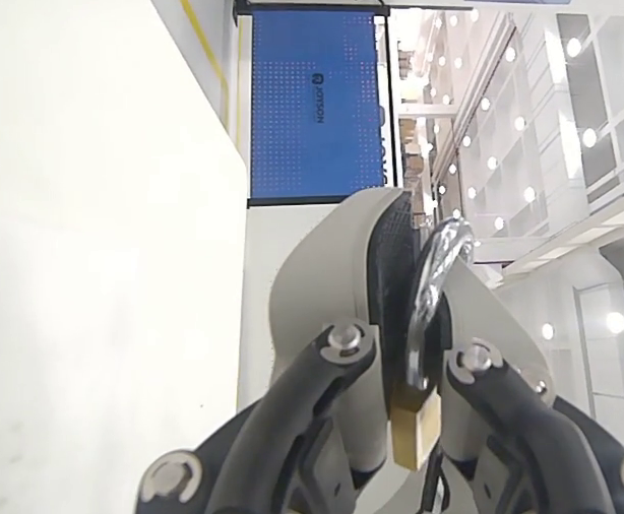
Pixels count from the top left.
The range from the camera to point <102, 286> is 0.32 metres.
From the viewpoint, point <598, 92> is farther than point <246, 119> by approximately 0.99 metres.
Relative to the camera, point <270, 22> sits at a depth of 3.54 metres.
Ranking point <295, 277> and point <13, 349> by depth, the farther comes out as point <13, 349>.
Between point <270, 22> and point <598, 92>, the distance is 3.29 metres.
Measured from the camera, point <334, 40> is 3.47 metres away.
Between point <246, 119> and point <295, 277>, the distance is 3.45 metres.
